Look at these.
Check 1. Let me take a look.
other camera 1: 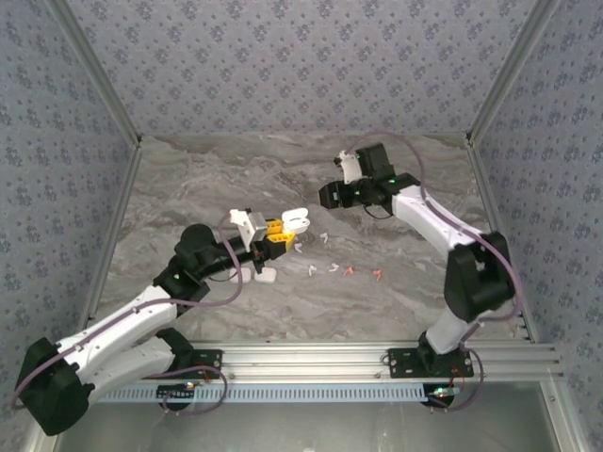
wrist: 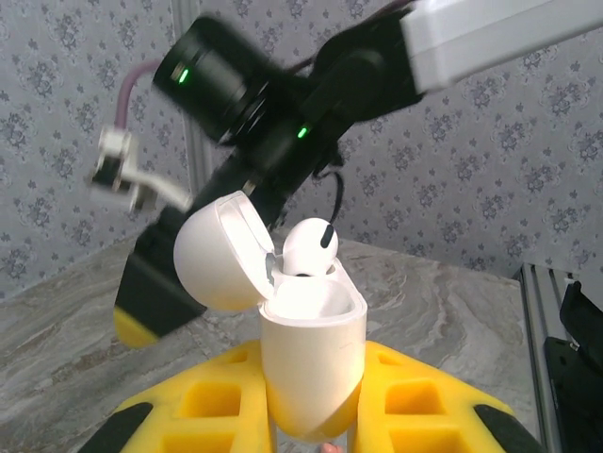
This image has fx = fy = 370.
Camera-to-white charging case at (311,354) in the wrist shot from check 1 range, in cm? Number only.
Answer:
6.4
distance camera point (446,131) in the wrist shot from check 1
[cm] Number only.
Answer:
66.0
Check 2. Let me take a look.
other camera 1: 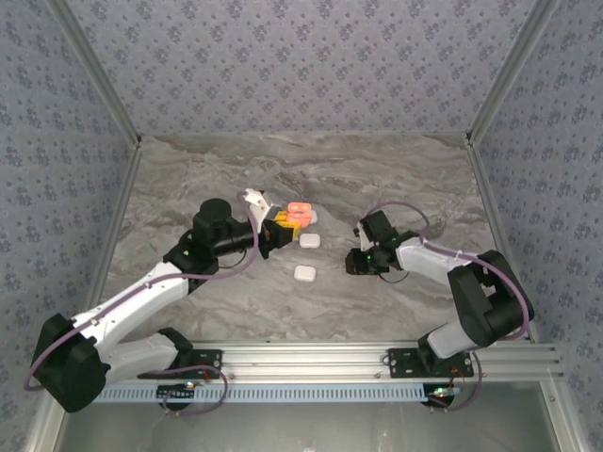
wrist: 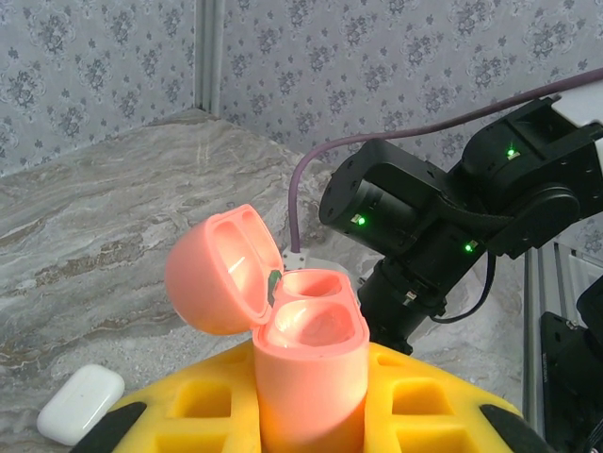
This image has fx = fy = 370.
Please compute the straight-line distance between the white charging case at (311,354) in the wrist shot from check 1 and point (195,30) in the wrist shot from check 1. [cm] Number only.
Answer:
24.5
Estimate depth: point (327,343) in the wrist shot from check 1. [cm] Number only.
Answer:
6.4
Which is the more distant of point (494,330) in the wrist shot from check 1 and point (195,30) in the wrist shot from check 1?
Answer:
point (494,330) in the wrist shot from check 1
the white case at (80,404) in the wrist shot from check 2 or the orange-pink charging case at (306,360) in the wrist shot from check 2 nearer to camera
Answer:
orange-pink charging case
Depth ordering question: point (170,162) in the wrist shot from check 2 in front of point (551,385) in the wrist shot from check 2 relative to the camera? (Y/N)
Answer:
N
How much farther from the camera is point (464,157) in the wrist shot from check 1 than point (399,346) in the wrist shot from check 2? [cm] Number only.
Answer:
36.2
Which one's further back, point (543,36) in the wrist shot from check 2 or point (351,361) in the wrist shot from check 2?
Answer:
point (543,36) in the wrist shot from check 2
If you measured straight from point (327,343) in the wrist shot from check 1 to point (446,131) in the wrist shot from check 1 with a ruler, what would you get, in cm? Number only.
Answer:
67.2
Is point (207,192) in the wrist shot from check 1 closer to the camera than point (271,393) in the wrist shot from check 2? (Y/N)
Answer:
N
